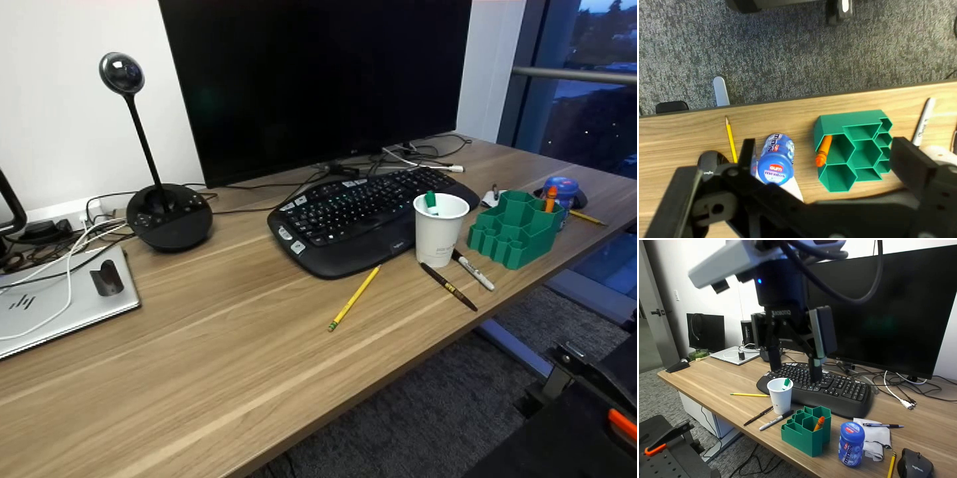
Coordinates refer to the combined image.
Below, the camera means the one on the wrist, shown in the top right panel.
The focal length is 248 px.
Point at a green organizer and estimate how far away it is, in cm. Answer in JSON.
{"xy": [850, 120], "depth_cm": 41.4}
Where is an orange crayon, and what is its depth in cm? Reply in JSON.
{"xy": [823, 151], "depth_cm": 37.5}
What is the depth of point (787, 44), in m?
1.140
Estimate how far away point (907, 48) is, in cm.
108.8
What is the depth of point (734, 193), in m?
0.107
